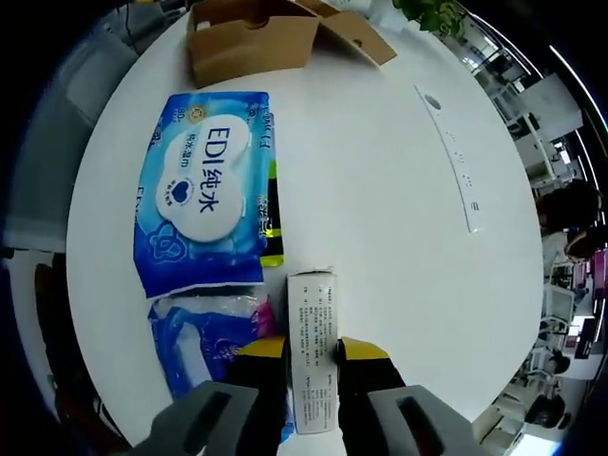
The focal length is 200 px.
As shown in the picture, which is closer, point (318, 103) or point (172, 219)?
point (172, 219)

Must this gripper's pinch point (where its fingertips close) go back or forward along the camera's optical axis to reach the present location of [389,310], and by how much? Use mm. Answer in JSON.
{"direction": "forward", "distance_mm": 56}

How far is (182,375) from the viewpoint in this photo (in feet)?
0.273

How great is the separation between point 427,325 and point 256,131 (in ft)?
0.861

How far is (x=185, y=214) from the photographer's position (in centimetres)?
11.9

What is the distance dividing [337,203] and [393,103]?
20.4 centimetres

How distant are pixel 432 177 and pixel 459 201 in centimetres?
6.0

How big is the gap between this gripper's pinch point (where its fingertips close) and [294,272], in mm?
58

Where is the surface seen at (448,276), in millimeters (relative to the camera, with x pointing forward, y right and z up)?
(207, 169, -40)

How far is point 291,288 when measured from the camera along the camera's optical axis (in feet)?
0.324

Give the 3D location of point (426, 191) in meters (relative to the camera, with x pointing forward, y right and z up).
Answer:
(0.214, 0.139, 0.065)

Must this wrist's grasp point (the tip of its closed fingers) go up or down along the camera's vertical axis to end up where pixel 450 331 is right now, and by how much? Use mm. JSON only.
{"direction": "down", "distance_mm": 58}

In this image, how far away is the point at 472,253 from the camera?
22.5 cm

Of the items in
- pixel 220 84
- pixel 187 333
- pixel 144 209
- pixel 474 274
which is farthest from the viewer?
pixel 474 274

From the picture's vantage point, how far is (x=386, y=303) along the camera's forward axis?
0.601 ft

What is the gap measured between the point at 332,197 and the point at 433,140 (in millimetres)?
209

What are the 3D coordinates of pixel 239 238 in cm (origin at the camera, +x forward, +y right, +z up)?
(12.9, -4.9, 0.4)

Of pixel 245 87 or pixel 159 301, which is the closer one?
pixel 159 301

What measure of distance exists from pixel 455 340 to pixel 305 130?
1.062ft

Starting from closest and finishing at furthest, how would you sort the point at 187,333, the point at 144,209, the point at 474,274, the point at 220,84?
the point at 187,333 < the point at 144,209 < the point at 220,84 < the point at 474,274

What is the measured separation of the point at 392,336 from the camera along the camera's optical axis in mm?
181

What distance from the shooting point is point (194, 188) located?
0.123 meters

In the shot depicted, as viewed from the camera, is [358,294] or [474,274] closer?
[358,294]

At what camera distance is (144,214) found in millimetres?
113

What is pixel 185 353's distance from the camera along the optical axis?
0.287ft

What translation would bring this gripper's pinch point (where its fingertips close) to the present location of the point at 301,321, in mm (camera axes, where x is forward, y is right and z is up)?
(-33, -17, 17)

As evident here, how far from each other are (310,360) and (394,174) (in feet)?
0.668
